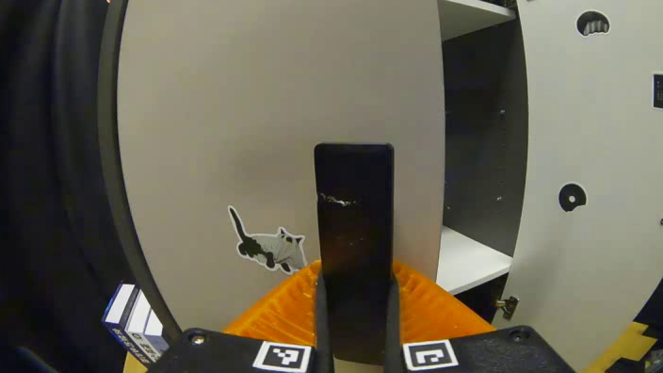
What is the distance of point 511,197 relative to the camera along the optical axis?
1.370ft

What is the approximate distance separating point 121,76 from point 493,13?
0.46 metres

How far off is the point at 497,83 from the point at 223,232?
1.470 ft

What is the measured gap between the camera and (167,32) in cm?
15.1

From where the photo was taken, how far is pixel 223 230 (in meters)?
0.18

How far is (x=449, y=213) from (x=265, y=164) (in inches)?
20.91

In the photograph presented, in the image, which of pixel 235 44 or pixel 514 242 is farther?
pixel 514 242

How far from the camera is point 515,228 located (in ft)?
1.36

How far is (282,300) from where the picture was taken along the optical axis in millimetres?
113

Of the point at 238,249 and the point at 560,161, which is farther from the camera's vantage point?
the point at 560,161

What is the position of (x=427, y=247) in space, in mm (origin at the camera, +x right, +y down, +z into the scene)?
(48, 37, 148)

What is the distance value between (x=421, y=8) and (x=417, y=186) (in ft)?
0.32

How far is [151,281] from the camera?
24.0 centimetres

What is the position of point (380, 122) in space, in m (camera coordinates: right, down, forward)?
(0.022, -0.033, 0.135)

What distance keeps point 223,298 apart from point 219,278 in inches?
0.91

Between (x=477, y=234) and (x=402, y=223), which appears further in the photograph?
(x=477, y=234)

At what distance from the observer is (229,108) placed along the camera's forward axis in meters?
0.15

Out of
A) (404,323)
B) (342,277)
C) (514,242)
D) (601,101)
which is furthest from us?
(514,242)

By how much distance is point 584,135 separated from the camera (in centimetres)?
26.1

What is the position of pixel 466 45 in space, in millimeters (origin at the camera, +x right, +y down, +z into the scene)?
(244, -278, 443)

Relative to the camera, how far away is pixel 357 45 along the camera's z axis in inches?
4.91

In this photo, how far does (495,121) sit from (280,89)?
0.41m

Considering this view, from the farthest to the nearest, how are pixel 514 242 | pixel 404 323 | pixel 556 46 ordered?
pixel 514 242 → pixel 556 46 → pixel 404 323
